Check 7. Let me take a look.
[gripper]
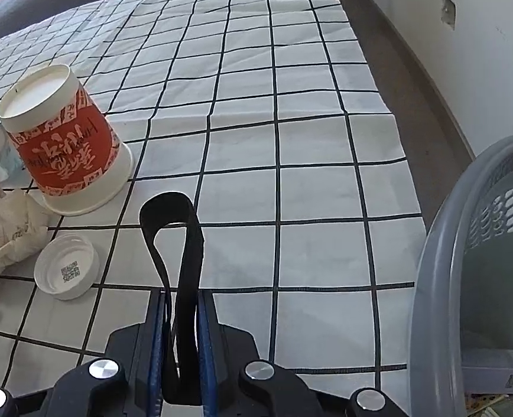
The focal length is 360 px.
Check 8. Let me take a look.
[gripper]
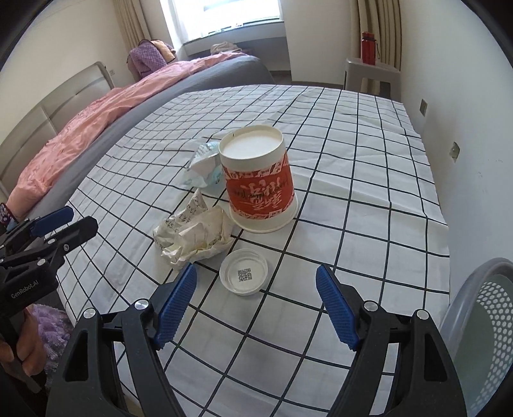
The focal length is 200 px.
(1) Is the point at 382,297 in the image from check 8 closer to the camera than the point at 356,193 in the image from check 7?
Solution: Yes
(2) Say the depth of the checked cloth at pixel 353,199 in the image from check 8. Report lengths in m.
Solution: Approximately 0.192 meters
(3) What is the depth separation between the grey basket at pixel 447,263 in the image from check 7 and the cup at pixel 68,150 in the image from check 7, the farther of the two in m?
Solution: Approximately 0.046 meters
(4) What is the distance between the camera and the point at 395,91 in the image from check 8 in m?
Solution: Approximately 0.622 meters
